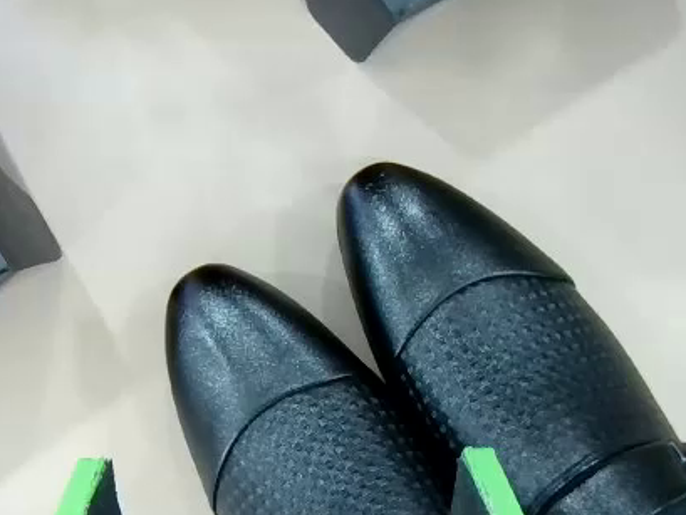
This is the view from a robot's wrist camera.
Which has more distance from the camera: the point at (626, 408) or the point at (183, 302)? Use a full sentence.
Checking the point at (183, 302) against the point at (626, 408), the farther from the camera turns out to be the point at (183, 302).

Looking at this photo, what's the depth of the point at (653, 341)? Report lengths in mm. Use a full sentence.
The estimated depth of the point at (653, 341) from the camera is 250 millimetres.

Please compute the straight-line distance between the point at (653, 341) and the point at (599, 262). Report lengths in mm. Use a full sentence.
The point at (653, 341) and the point at (599, 262) are 44 millimetres apart.

